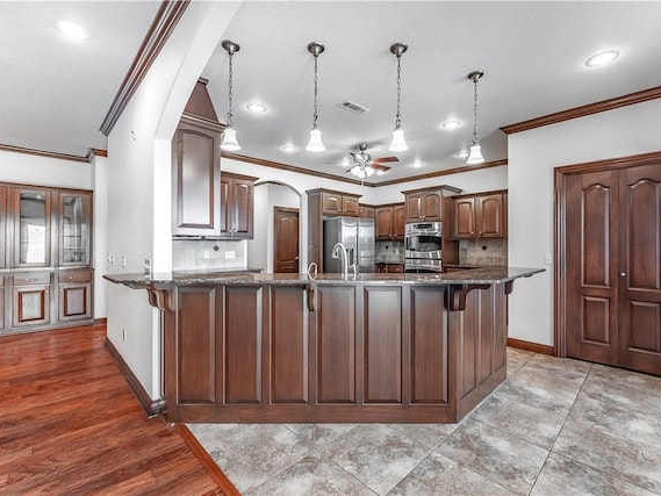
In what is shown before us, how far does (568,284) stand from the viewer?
3672 mm

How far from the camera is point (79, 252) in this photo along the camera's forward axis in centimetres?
538

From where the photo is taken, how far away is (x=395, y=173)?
6.66 meters

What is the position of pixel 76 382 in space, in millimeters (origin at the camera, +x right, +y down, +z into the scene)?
(-2330, 1238, 3205)

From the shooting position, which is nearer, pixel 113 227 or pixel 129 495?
pixel 129 495

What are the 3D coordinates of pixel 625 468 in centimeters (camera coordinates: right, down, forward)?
(166, 124, 185)

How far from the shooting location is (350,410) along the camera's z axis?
94.3 inches

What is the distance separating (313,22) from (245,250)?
3.14 metres

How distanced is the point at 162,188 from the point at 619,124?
14.1 ft

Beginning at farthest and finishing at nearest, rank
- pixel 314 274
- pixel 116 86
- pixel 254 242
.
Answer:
pixel 254 242
pixel 116 86
pixel 314 274

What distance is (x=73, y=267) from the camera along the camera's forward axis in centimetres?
532

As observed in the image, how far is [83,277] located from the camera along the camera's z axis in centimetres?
536

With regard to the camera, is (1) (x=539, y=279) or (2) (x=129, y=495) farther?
(1) (x=539, y=279)

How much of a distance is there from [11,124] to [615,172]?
679 centimetres

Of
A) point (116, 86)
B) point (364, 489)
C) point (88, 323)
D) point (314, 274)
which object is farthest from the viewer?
point (88, 323)

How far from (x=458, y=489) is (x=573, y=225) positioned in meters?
3.15

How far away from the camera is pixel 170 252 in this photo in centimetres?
271

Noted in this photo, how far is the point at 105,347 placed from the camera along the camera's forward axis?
13.9ft

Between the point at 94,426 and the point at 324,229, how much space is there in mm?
4428

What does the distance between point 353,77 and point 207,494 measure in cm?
310

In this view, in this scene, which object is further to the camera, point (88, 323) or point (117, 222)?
point (88, 323)

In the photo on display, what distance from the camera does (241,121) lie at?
402cm

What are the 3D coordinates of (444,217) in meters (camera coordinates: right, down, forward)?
(2.00, -0.53, 5.87)
